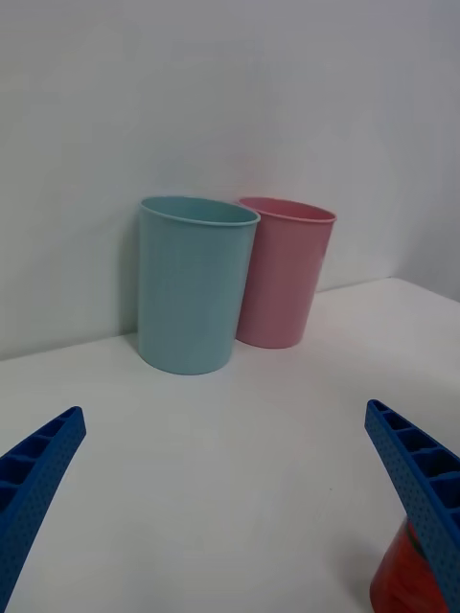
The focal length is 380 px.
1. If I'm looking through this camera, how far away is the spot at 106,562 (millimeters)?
Maybe 298 mm.
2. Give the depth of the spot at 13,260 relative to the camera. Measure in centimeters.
The depth is 47.6 cm.
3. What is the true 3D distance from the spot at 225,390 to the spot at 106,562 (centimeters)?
Just about 26.0 cm.
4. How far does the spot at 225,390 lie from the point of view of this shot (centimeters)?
Somewhere near 52.4 cm.
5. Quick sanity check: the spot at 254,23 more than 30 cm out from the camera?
yep
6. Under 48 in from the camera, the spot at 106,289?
yep
